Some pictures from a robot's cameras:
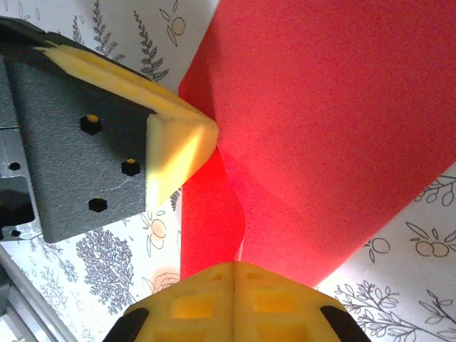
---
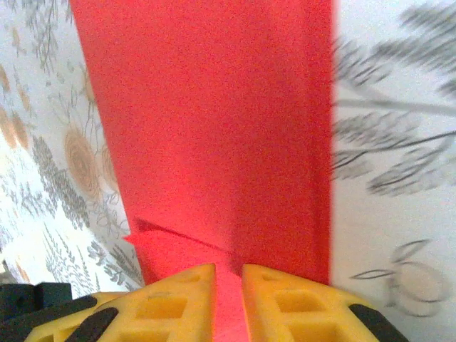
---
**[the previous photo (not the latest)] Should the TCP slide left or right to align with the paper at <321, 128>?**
right

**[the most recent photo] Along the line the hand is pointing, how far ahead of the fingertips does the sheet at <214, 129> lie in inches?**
0.4

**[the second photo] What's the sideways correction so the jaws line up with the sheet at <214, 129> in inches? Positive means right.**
-0.2

